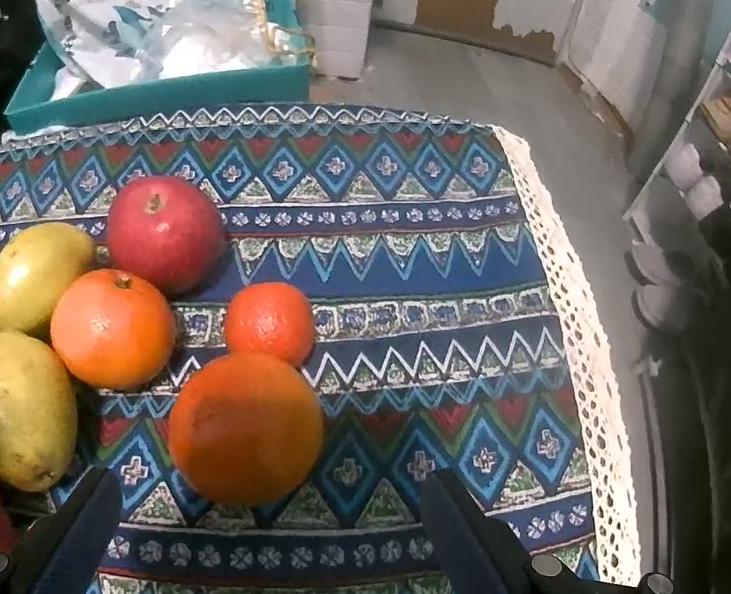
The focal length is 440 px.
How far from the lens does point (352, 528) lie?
0.613 ft

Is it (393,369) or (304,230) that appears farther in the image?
(304,230)

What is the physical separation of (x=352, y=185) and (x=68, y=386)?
220 millimetres

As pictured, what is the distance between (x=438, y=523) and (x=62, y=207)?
0.315m

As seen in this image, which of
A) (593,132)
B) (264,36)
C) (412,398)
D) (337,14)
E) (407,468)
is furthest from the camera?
(593,132)

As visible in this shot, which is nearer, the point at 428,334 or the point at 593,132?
the point at 428,334

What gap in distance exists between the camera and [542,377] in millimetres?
233

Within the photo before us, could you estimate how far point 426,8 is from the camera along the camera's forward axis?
131.6cm

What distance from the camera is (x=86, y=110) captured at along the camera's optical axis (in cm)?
38.0

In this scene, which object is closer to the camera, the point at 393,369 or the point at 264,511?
the point at 264,511

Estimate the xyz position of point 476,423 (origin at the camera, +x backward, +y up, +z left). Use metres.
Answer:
(-0.223, -0.064, -0.060)

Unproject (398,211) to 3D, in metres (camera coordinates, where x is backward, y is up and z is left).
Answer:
(-0.298, 0.058, -0.023)

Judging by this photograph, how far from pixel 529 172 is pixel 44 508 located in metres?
0.388

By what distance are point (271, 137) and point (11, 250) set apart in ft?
0.651

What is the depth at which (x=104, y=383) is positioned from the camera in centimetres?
17.9

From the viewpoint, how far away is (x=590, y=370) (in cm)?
23.1

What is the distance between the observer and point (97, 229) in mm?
264

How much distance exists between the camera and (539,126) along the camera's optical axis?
1.149 metres

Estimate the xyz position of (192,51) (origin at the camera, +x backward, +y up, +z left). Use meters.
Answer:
(-0.424, 0.289, 0.178)

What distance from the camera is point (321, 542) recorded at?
180 millimetres

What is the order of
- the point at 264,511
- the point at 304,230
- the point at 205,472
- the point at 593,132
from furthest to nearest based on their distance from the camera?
1. the point at 593,132
2. the point at 304,230
3. the point at 264,511
4. the point at 205,472

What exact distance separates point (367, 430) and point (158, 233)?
14.7cm

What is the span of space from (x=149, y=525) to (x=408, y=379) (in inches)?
5.98
